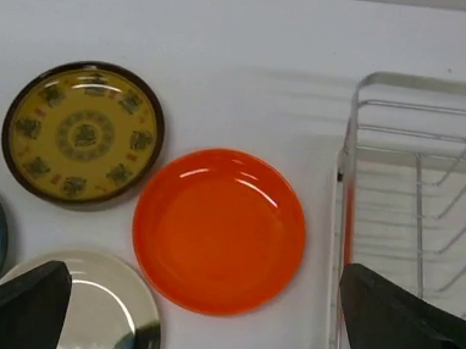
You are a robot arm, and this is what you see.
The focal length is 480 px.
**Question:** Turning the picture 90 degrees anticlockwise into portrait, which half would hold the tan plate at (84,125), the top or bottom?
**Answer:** bottom

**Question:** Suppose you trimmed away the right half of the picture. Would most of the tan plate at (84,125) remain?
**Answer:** yes

